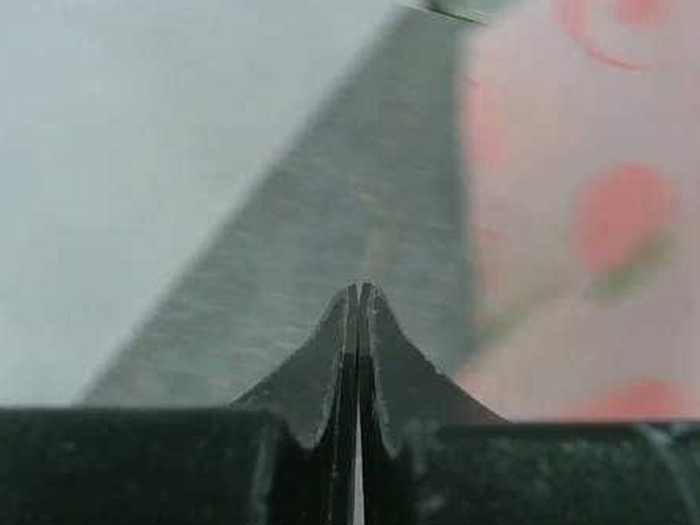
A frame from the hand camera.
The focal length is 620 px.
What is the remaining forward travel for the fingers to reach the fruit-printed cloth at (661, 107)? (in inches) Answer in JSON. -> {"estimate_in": 6.5}
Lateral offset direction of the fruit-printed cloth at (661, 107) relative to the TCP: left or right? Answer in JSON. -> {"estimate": "right"}
